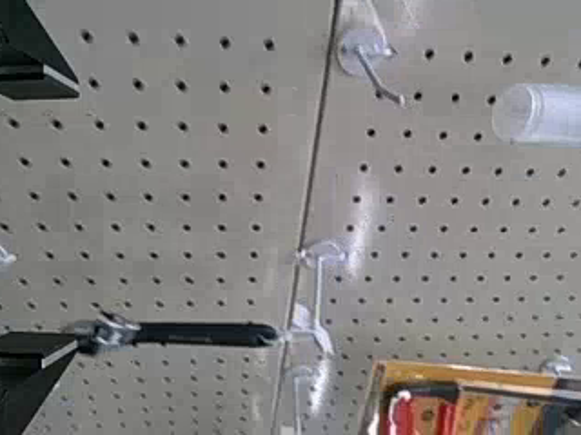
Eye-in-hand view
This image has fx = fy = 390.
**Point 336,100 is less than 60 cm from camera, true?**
yes

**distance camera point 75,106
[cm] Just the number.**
26.7

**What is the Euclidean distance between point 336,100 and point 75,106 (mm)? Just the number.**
190

